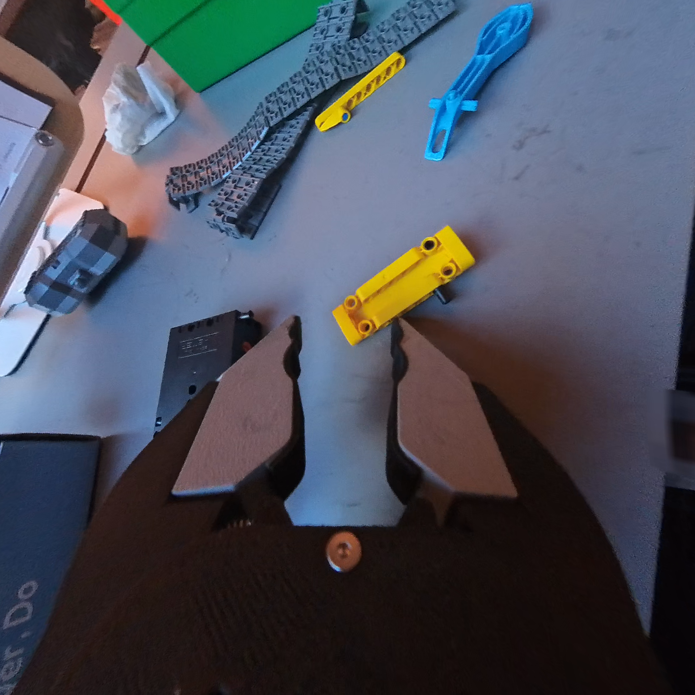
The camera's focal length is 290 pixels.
The point at (519, 46) is how far from the camera in centimeters?
Approximately 16.4 cm
depth from camera for the point at (595, 88)
Measure in centimeters.
Approximately 14.4 cm
At what distance from the camera does the point at (224, 554) appear in centimeters?
Approximately 4.9 cm
How much distance separates the camera from the point at (178, 488) in centimeters?
Approximately 6.3 cm
What's the depth of the point at (329, 464) in this frame in centimeters?
Approximately 15.0 cm
How do the point at (129, 207) and the point at (580, 302) compare, which is closer to the camera?
The point at (580, 302)
